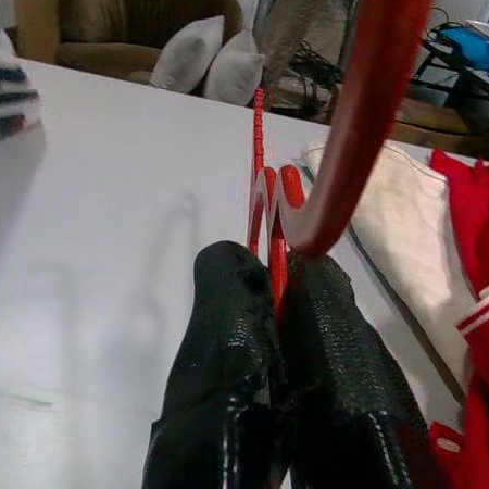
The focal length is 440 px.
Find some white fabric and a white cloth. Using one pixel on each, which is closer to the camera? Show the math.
White fabric: pixel (188, 53), depth ≈ 115.8 cm
White cloth: pixel (401, 222), depth ≈ 35.2 cm
Depths: 35.2 < 115.8
Closer to the camera: white cloth
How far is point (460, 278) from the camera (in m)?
0.32
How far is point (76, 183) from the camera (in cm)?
35.9
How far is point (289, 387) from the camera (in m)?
0.07
